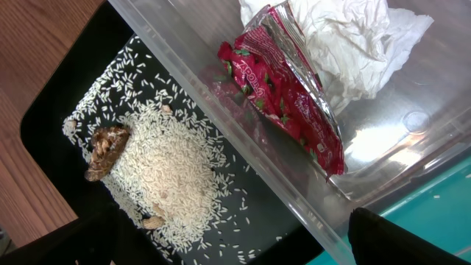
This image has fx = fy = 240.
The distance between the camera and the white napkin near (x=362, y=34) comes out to 0.16 m.
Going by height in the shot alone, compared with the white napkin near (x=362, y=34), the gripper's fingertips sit lower.
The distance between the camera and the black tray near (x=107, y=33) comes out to 0.22 m.
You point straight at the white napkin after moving 0.09 m to the right and 0.06 m up.
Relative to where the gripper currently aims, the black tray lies 0.12 m to the left and 0.06 m up.
